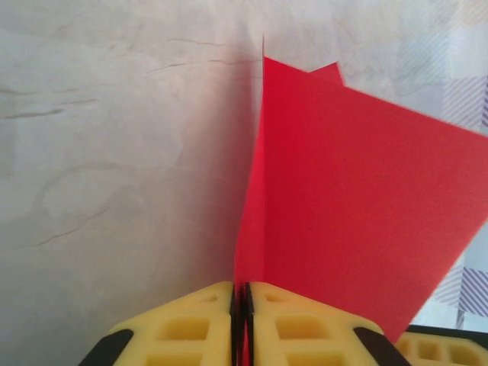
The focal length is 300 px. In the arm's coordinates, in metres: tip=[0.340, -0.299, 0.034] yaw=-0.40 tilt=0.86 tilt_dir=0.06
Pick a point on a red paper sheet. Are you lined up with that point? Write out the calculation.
Red paper sheet: at (367, 201)
Where the gripper would land if it went straight down: (211, 283)
Gap right in the picture ≈ 0.030 m
Gap up in the picture ≈ 0.028 m
Picture right, in the arm's axes = (cos(yaw), sin(yaw)) = (cos(-0.40), sin(-0.40)) = (0.921, -0.389)
Picture up, in the arm's axes = (-sin(yaw), cos(yaw)) = (0.389, 0.921)
Move = gap right × picture right + gap up × picture up = 0.030 × (0.921, -0.389) + 0.028 × (0.389, 0.921) = (0.039, 0.014) m
Target = tip + move = (0.340, -0.299) + (0.039, 0.014) = (0.379, -0.285) m
Distance to move = √(0.039² + 0.014²) = 0.041 m
Lined up (within 0.02 m)? 0.041 ≥ 0.02, so no
